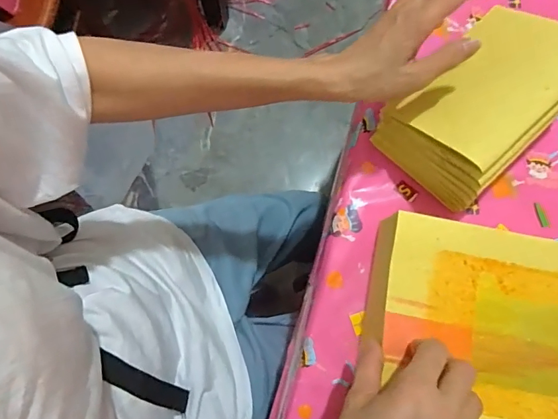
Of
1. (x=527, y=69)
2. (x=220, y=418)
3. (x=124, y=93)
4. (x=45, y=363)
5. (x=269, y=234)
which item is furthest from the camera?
(x=269, y=234)

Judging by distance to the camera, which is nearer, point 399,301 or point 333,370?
point 399,301

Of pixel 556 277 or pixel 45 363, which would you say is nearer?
pixel 45 363

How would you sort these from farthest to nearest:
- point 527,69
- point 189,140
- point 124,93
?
1. point 189,140
2. point 527,69
3. point 124,93

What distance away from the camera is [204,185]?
1.171 meters

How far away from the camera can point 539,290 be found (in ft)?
1.180

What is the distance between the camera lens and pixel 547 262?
36.2 cm

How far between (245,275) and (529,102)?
16.16 inches

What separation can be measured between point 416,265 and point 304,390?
0.543ft

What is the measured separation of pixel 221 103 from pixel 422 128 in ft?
0.594

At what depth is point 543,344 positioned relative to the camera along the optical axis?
0.350m

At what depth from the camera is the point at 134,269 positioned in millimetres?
514

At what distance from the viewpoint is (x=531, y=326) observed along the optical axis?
1.162 feet

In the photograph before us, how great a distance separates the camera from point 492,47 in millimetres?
390

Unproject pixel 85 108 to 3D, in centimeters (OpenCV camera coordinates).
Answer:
(-14.7, -7.7, 32.0)

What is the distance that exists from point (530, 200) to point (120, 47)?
0.416 metres

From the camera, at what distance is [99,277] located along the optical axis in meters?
0.461

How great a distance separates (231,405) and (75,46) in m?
0.428

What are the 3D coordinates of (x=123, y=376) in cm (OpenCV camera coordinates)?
(-15.3, 16.4, 41.9)

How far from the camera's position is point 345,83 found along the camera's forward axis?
0.346 m

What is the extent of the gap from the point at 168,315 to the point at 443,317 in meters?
0.323

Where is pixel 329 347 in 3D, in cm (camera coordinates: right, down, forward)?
(5.0, 13.6, 41.8)
